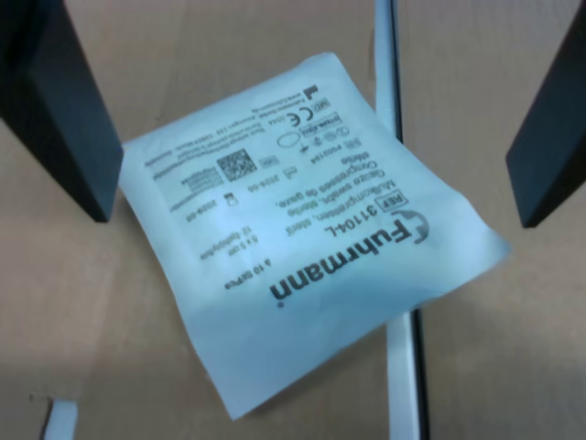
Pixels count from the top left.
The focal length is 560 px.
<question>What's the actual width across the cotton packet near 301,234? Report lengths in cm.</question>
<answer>7.1 cm</answer>
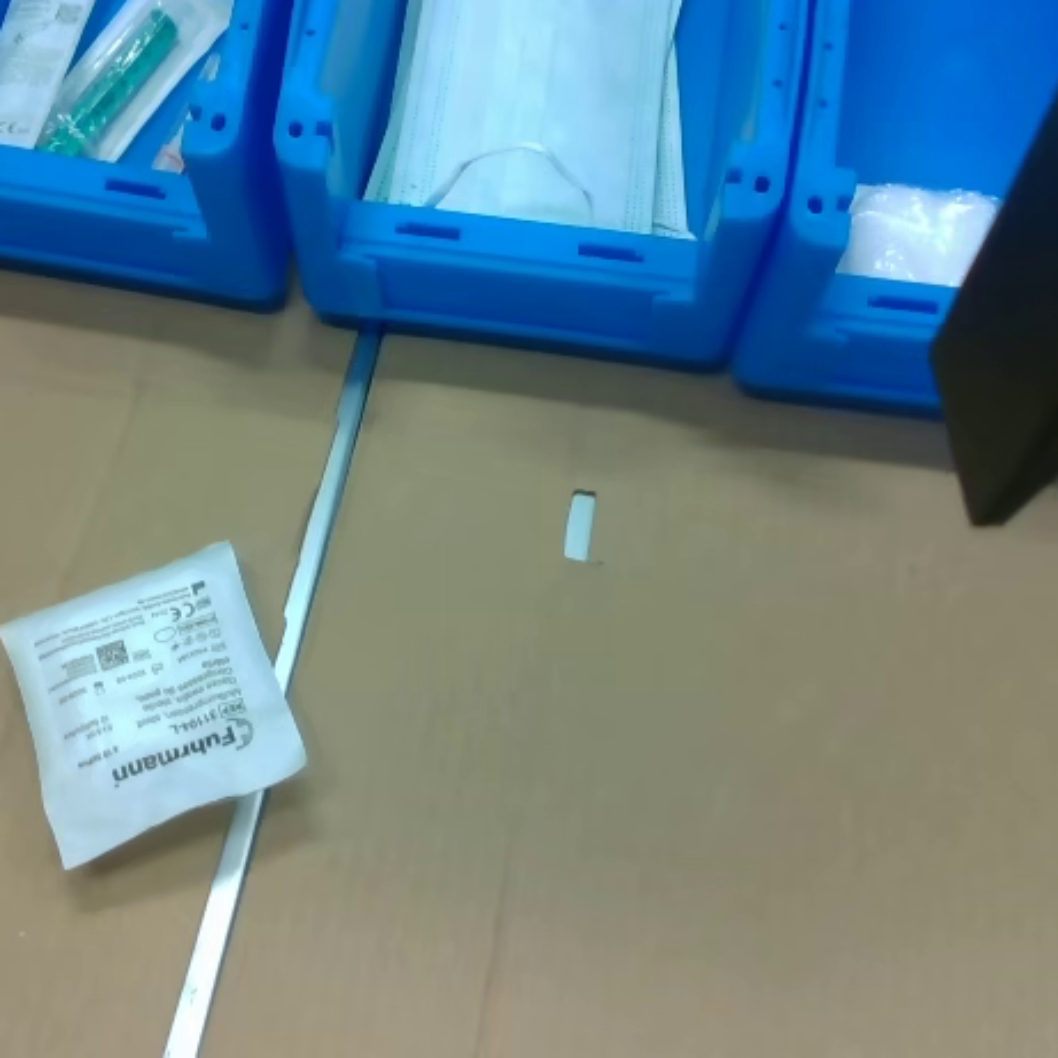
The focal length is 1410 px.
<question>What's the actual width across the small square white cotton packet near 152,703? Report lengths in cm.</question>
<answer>7.1 cm</answer>
